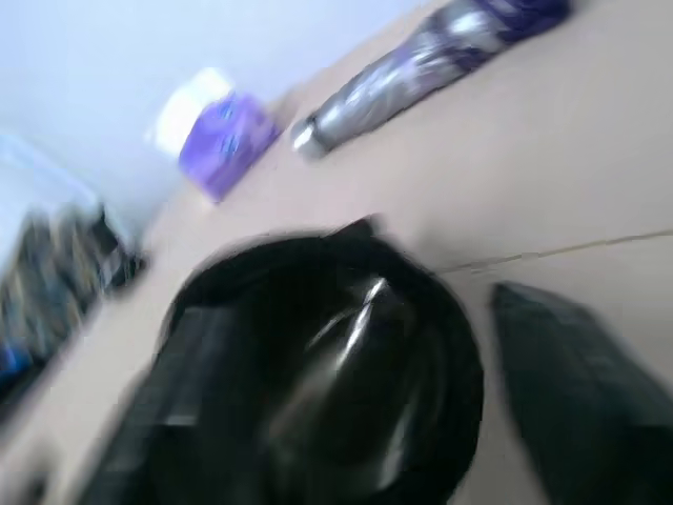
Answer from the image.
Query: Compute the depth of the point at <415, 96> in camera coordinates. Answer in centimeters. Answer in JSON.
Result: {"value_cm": 30.7}
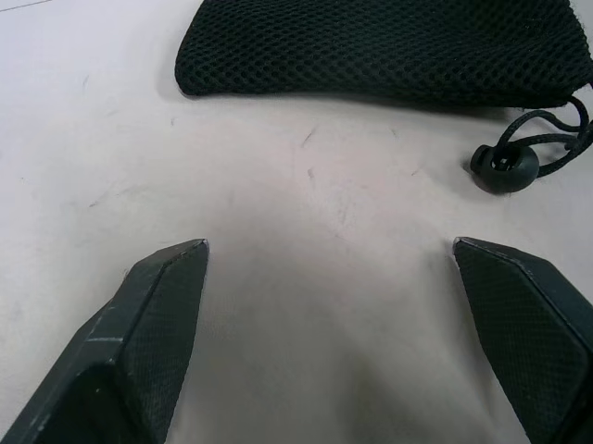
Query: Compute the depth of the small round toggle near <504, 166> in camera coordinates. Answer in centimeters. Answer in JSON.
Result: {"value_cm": 10.8}
